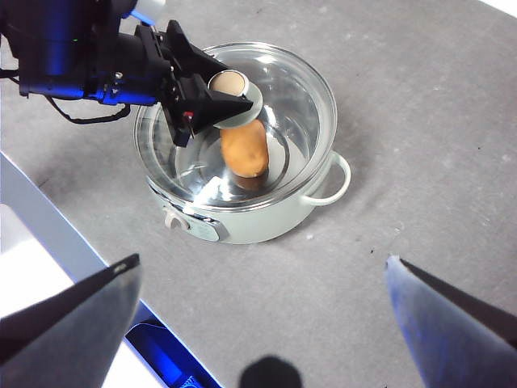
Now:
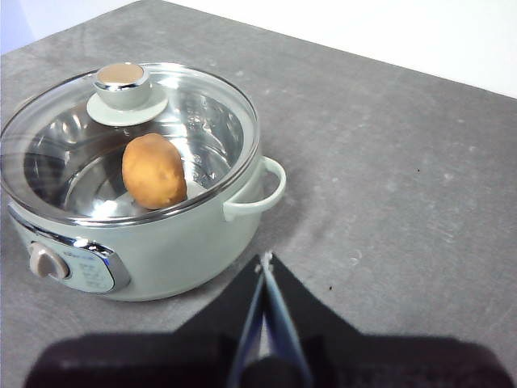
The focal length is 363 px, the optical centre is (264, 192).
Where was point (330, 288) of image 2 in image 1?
[372, 251]
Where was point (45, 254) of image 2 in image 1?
[175, 218]
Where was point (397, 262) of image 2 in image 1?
[432, 237]
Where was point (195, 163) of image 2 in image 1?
[276, 129]
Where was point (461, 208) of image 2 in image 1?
[506, 194]
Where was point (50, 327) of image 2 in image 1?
[170, 250]
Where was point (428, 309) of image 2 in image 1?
[447, 280]
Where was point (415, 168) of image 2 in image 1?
[476, 145]
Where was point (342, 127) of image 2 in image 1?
[417, 89]
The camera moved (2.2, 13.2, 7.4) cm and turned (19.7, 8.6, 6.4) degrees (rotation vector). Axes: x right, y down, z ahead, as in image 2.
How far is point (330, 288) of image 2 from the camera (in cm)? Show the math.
Match in image 1: (372, 251)
Lens distortion: small
Corrected for the turn = (372, 251) rotated by (-19.7, -8.6, -6.4) degrees = (337, 376)
Shift in y = 376 - 288 = 88 px
Pixels from centre = 376 - 192 = 184 px
Depth = (focal length * move down - pixels from centre * move ahead) / shift = (363 * 13.2 - 184 * 7.4) / 88 = (4791.6 - 1361.6) / 88 = 3430 / 88 = 39.0 cm
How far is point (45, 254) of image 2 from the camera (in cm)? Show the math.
Match in image 1: (175, 218)
Lens distortion: small
Corrected for the turn = (175, 218) rotated by (-19.7, -8.6, -6.4) degrees = (114, 372)
Shift in y = 372 - 254 = 118 px
Pixels from centre = 372 - 192 = 180 px
Depth = (focal length * move down - pixels from centre * move ahead) / shift = (363 * 13.2 - 180 * 7.4) / 118 = (4791.6 - 1332) / 118 = 3459.6 / 118 = 29.3 cm
